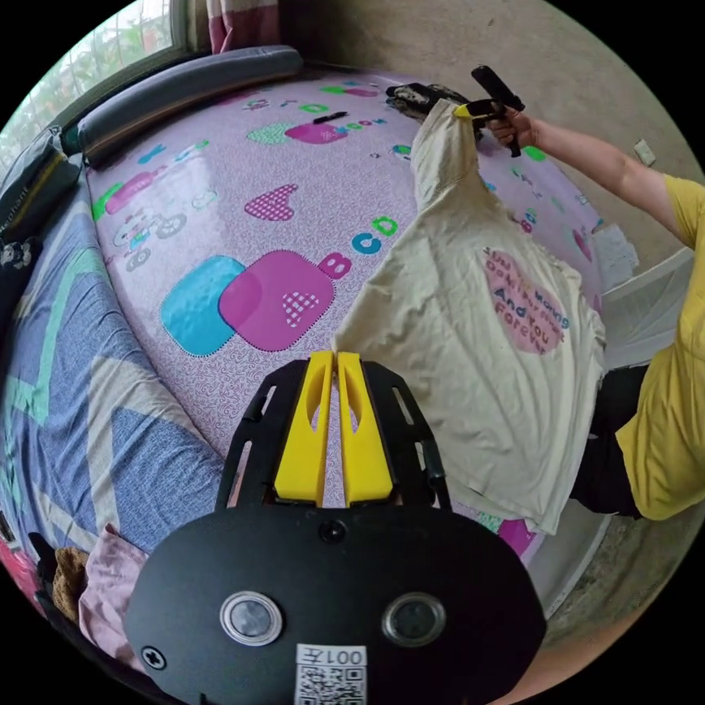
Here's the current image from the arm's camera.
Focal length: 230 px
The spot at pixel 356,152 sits 431 millimetres from the camera.
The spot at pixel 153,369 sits 241 millimetres from the camera.
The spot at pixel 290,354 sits 294 millimetres from the camera.
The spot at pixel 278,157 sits 388 millimetres from the camera.
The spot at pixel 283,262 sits 324 millimetres from the camera.
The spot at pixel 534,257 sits 428 millimetres from the camera.
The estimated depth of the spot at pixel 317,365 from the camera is 111 millimetres.
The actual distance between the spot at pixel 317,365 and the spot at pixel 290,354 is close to 194 millimetres.
